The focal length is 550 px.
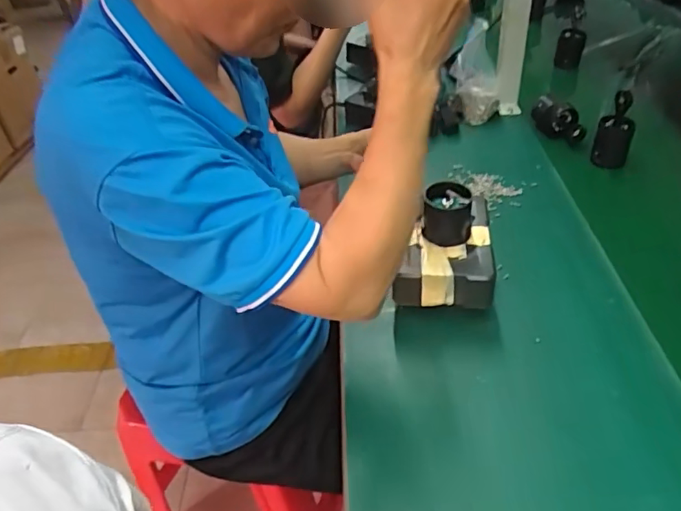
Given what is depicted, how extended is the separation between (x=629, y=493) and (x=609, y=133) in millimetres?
599

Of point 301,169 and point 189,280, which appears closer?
point 189,280

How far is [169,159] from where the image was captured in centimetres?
46.4

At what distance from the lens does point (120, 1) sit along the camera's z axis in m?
0.52

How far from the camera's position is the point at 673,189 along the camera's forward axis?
2.708 ft

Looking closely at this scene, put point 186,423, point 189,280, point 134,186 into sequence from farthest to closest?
point 186,423
point 189,280
point 134,186

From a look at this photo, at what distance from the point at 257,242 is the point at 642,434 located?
411mm

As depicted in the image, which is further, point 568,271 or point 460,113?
point 460,113

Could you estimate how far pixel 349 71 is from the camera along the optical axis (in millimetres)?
1285

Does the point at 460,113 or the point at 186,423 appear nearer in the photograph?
the point at 186,423

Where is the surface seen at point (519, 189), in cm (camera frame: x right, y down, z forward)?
(27.7, -10.3, 83.2)

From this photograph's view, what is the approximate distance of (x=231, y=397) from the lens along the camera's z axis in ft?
2.33

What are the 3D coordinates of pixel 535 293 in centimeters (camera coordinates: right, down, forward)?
(24.0, 4.6, 66.1)

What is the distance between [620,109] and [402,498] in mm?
693

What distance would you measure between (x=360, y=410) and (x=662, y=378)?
320mm

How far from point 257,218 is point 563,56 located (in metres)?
0.99

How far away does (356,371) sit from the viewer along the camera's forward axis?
618mm

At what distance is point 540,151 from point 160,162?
0.67 meters

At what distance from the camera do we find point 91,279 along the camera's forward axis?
63.9cm

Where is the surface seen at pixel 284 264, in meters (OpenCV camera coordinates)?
(-0.051, 0.008, 0.502)

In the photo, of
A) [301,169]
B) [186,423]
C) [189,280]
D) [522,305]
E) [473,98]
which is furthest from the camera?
[473,98]

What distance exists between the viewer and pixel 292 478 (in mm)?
771

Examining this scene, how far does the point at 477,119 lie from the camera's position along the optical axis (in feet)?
3.33
